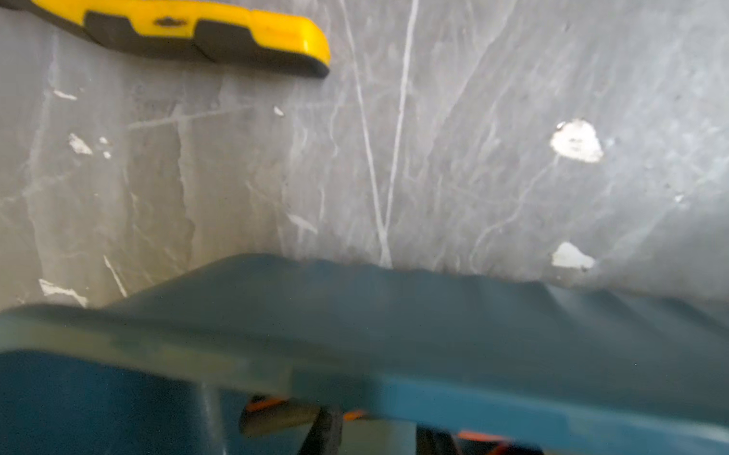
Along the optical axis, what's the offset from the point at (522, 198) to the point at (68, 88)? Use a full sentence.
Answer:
The distance from the camera to the point at (68, 88) minus the distance to the point at (522, 198) comes out to 2.6 cm.
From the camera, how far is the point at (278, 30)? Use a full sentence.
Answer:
The camera sees the point at (278, 30) at a depth of 7.3 cm.
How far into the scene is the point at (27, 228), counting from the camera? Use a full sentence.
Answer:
The range from the camera to the point at (27, 228) is 13.2 cm.
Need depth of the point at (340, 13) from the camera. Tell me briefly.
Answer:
The depth at the point at (340, 13) is 8.4 cm.
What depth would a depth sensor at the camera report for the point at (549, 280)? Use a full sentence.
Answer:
The distance from the camera to the point at (549, 280) is 8.8 cm.
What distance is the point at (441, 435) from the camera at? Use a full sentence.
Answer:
The picture puts the point at (441, 435) at a depth of 7.6 cm.
